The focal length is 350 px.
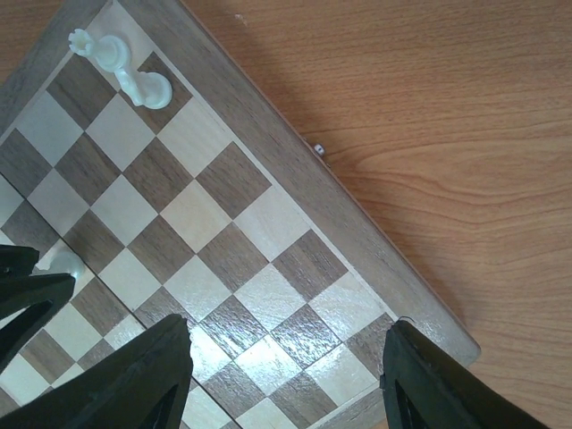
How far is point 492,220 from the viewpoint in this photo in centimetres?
19.6

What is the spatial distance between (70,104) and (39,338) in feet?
0.501

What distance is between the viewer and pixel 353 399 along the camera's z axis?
0.203 m

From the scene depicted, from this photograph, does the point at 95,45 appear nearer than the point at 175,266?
Yes

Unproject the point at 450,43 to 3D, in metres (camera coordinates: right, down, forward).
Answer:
(0.086, -0.089, 0.181)

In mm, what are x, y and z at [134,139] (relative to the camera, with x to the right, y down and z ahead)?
(-83, -40, 190)

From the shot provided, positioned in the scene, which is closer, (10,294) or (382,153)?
(10,294)

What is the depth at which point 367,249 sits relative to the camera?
184mm

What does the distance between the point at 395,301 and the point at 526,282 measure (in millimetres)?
82

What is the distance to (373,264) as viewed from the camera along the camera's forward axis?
186mm

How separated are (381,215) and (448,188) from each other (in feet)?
0.130

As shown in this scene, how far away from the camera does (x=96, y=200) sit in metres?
0.200

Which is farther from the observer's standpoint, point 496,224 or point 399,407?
point 496,224

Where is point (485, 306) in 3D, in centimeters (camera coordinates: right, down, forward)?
(11.8, 5.5, 20.6)

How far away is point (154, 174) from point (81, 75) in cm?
6.5

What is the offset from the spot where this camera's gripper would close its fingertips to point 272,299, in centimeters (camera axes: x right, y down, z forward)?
(-0.9, 1.5, 10.2)

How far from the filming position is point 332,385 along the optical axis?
8.01 inches

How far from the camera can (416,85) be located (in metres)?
0.187

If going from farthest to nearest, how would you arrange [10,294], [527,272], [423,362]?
[527,272]
[10,294]
[423,362]

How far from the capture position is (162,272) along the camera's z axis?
0.667ft

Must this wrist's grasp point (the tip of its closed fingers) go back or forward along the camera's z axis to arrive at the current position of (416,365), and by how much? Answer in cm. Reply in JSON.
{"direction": "back", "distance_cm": 2.4}

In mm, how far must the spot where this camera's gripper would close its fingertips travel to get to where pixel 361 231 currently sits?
98

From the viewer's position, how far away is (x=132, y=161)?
7.57 inches

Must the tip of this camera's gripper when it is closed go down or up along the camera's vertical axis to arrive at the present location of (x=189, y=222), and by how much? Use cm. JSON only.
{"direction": "up", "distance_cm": 2.9}

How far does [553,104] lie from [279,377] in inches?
8.34

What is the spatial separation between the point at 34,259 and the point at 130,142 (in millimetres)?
85

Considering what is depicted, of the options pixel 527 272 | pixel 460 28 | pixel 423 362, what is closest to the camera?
pixel 423 362
